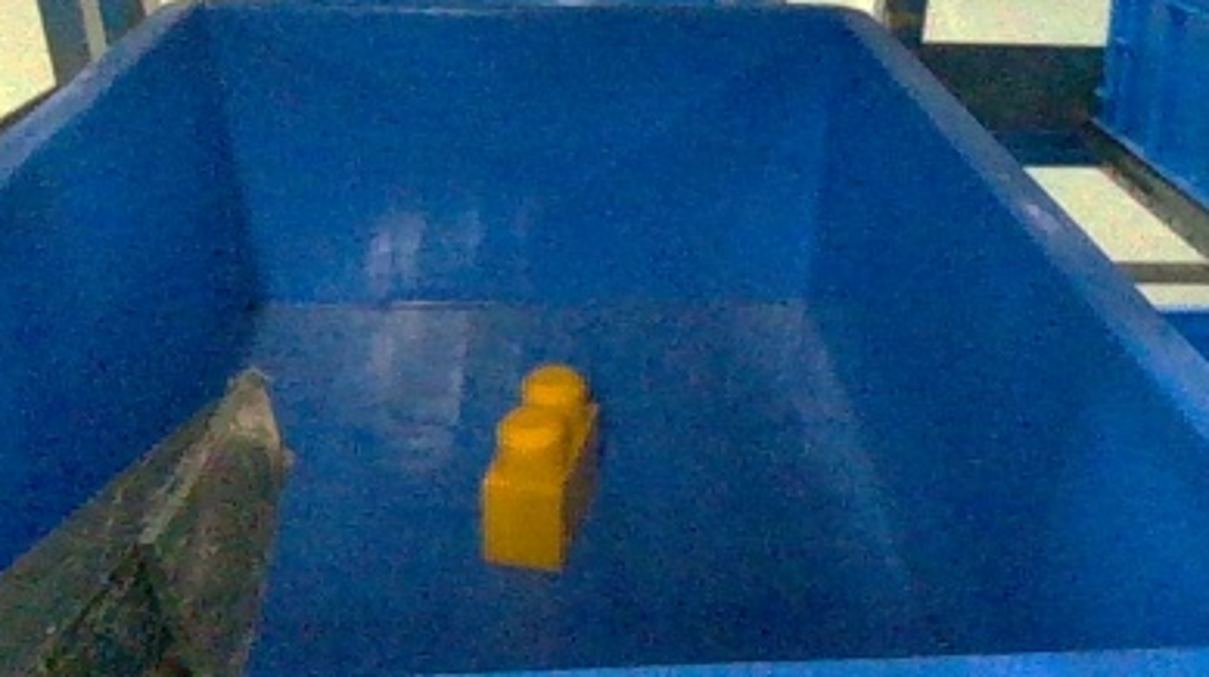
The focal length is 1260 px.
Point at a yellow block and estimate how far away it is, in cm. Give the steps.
Pixel: (548, 433)
Endpoints: (516, 563), (570, 368)
Size in the image = √((570 − 516)² + (563 − 368)²) = 202 px
Physical size ≈ 7.9 cm
Distance from the camera = focal length × physical size / size in the image = 1260 × 7.9 / 202 = 49.3 cm
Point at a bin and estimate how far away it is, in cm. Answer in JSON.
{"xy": [937, 594], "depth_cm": 46.9}
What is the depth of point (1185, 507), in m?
0.292
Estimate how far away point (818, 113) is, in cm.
66.3
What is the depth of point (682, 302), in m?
0.690
